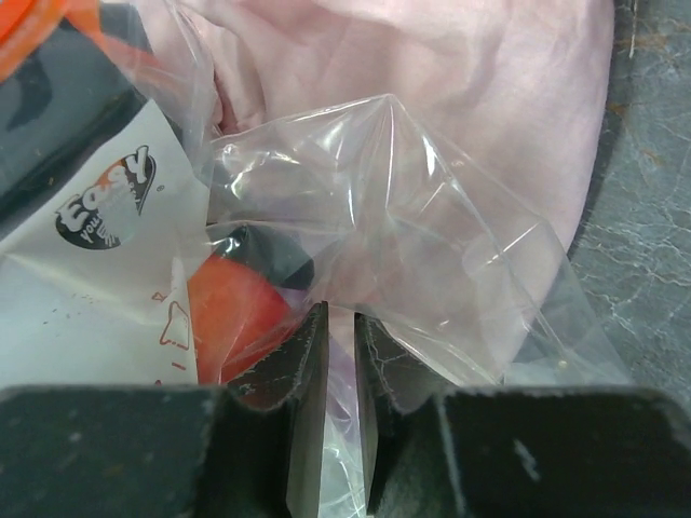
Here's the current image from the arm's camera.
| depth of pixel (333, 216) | 17 centimeters |
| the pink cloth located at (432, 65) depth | 14 centimeters |
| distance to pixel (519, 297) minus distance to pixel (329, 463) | -3 centimeters |
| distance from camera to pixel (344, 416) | 17 centimeters |
